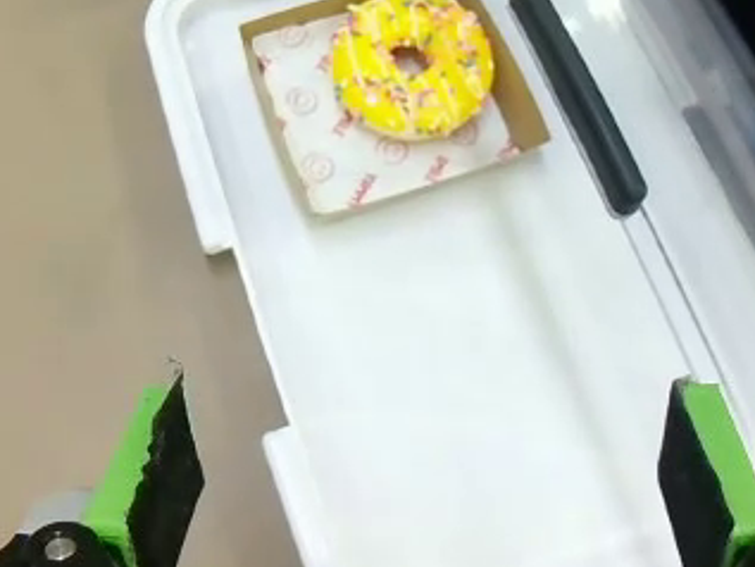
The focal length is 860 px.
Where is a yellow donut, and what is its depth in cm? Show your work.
Pixel: (406, 103)
Opposite edges: (332, 64), (491, 64)
Size in pixels = 491 − 332 = 159 px
True size ≈ 9.1 cm
Depth = focal length × true size ÷ size in pixels = 860 × 9.1 ÷ 159 = 49.2 cm
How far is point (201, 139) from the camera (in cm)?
46.2
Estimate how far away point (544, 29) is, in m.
0.31
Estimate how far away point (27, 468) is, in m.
0.40
